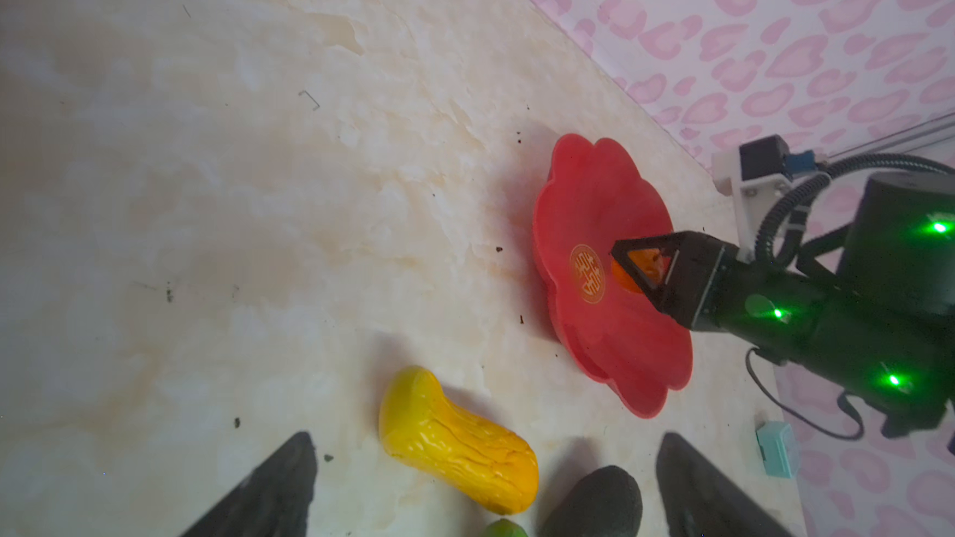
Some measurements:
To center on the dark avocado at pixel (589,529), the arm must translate right.
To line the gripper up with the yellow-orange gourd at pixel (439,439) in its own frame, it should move 2.2 centimetres left and 8.8 centimetres down.
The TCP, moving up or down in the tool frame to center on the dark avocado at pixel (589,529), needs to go 19.2 centimetres down.
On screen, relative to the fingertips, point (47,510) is lower.
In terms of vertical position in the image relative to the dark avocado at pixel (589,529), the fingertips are further up.
